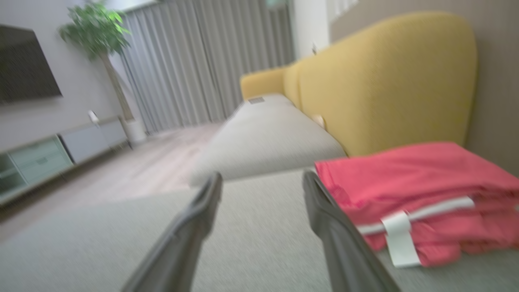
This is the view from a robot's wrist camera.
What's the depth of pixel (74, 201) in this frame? Around 1.52 m
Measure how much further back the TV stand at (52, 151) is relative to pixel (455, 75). Around 1.31 m
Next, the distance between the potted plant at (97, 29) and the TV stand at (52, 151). Around 1.88 m
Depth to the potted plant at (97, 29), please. Around 2.57 m
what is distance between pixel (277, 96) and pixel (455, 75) Around 1.83 m
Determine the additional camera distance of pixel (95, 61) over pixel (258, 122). Around 1.77 m
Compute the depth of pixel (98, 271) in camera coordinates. Around 0.27 m
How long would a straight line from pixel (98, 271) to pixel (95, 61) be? Around 3.75 m
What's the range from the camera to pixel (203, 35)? Around 3.36 m
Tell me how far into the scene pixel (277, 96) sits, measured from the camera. Around 2.22 m
